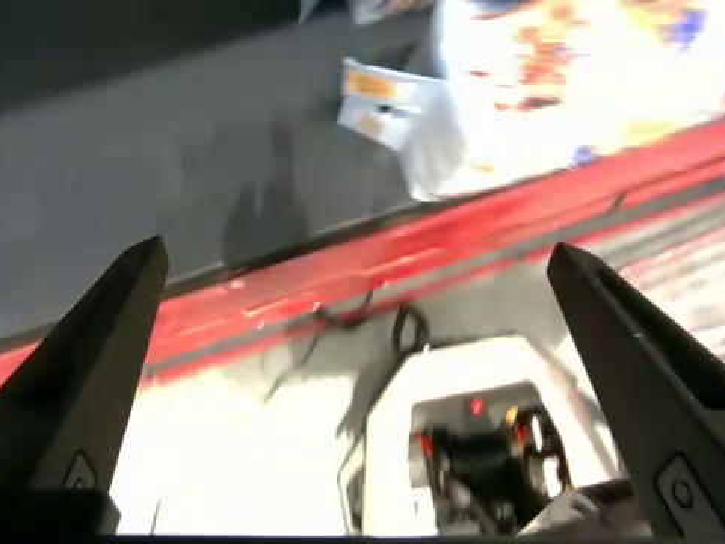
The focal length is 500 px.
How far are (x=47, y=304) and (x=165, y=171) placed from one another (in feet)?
0.354

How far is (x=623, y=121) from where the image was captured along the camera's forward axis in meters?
0.237

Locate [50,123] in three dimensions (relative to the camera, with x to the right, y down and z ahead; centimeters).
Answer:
(-19.7, -9.4, 30.1)

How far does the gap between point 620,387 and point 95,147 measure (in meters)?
0.312

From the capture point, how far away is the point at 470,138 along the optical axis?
218mm

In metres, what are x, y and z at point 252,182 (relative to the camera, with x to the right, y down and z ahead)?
(-0.069, -0.056, 0.308)

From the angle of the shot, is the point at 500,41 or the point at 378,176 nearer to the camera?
the point at 500,41

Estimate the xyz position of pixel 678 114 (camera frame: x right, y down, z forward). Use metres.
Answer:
(0.143, -0.071, 0.237)

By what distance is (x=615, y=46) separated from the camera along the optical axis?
0.220m

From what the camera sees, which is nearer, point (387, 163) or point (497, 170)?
point (497, 170)

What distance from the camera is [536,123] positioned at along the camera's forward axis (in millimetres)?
222

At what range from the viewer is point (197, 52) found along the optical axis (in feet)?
1.034

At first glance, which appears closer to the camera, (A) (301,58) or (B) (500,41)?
(B) (500,41)

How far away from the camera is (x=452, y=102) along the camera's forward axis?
220mm

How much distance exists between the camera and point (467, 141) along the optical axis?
0.721 feet

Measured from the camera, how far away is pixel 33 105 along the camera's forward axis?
301 millimetres

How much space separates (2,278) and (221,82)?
0.598 ft

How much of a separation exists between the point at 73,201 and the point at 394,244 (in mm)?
203

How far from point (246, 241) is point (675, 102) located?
22.7 centimetres

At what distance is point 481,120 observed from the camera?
0.712ft

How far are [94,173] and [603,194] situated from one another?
333 mm
